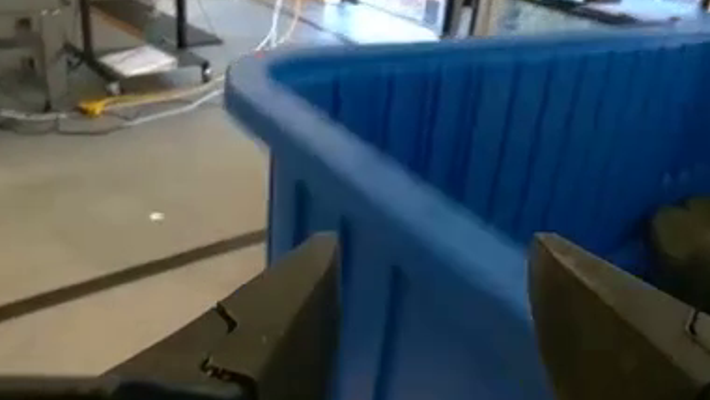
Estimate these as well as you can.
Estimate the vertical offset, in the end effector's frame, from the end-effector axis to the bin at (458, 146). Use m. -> It's 0.064 metres down.
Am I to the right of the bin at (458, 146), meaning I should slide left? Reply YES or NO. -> NO.
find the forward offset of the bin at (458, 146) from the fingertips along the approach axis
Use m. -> 0.244 metres or so.
